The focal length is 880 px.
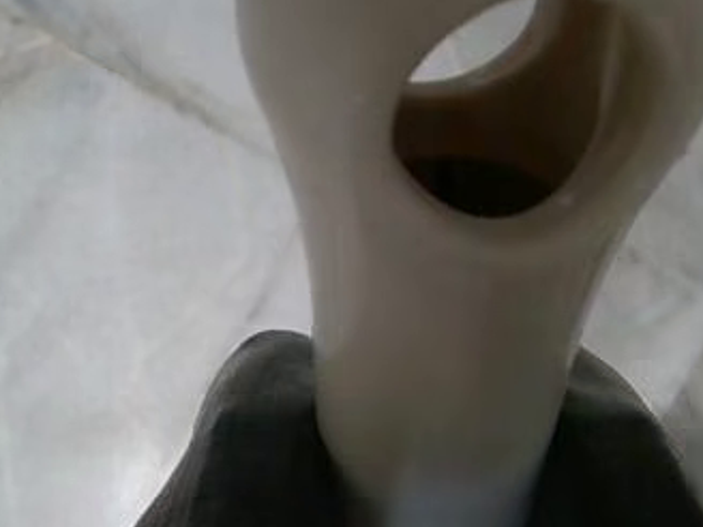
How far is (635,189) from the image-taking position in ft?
0.202

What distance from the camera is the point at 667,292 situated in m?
0.653

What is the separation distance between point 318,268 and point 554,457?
0.029 metres

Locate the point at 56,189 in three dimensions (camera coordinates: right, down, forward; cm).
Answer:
(-22.4, -5.6, 67.3)

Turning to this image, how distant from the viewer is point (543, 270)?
6.1 centimetres

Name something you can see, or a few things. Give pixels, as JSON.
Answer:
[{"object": "cream broom handle", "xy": [483, 243]}]

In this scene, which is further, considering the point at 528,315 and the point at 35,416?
the point at 35,416

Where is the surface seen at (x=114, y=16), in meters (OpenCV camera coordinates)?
(-0.180, -0.188, 0.683)

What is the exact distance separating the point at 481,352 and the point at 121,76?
0.659m

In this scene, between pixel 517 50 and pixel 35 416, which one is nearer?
pixel 517 50

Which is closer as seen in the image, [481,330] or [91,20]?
[481,330]

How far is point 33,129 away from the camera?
677 mm

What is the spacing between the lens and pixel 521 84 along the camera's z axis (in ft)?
0.215

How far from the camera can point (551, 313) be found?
0.064 metres

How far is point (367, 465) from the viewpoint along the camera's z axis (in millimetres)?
72

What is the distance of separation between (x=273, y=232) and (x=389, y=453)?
1.970 ft

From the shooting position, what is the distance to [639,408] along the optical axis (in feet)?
0.262

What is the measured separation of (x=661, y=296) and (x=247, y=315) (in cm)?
30.9
